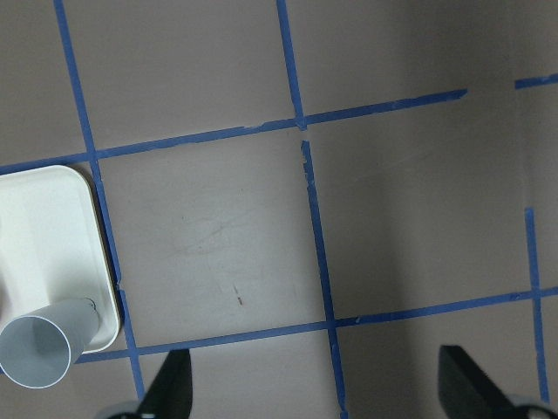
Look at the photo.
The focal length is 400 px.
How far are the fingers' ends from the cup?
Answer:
410 mm
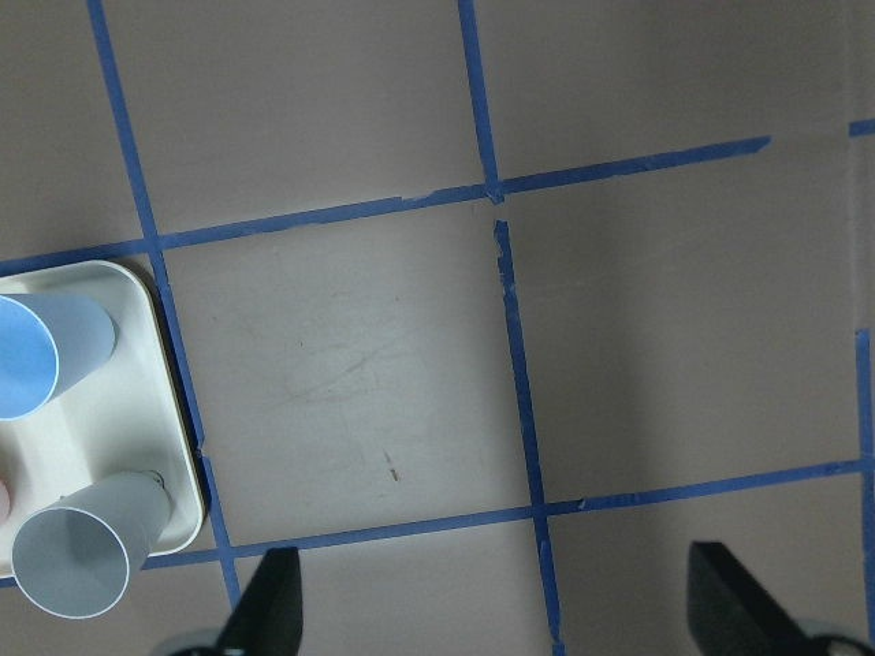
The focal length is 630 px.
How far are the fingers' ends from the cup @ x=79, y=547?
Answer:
400 mm
